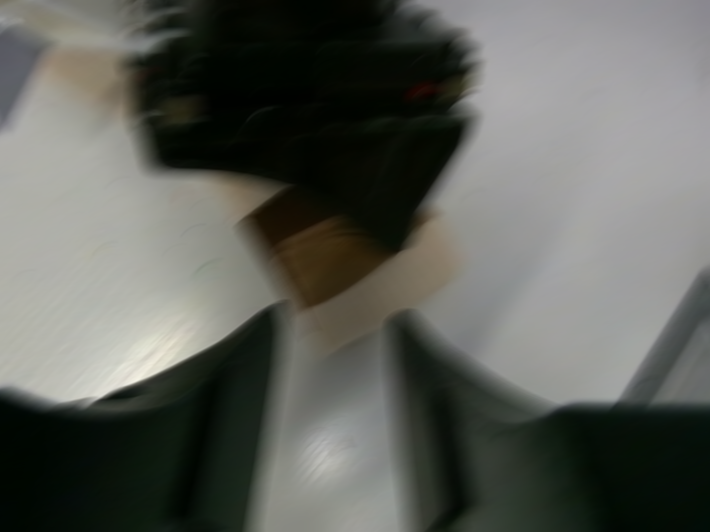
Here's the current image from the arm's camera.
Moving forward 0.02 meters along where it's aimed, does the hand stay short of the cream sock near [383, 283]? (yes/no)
yes
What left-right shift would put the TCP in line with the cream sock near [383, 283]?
0.019 meters right
